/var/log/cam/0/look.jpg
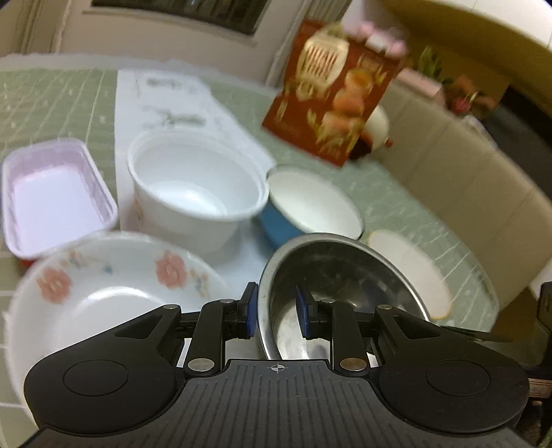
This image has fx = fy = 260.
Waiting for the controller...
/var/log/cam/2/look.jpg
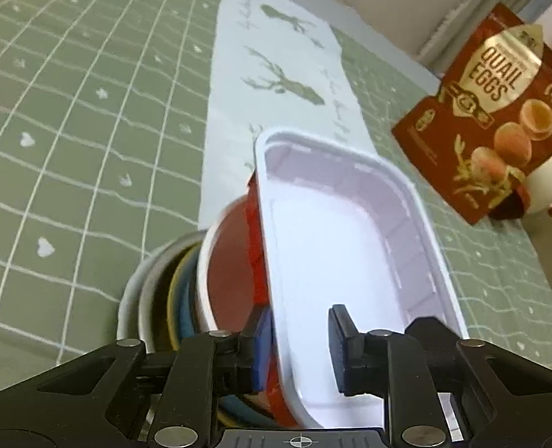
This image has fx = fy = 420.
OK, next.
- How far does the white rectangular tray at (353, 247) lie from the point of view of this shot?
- Estimated at 9.4 inches.
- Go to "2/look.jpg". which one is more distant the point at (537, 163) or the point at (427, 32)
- My answer is the point at (427, 32).
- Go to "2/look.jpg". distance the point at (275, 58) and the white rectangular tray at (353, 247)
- Looks like 21.1 inches.
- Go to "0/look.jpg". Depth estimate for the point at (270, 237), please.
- The camera is 13.7 inches from the point at (270, 237).
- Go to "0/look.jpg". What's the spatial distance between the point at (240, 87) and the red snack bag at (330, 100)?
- 19.1 inches
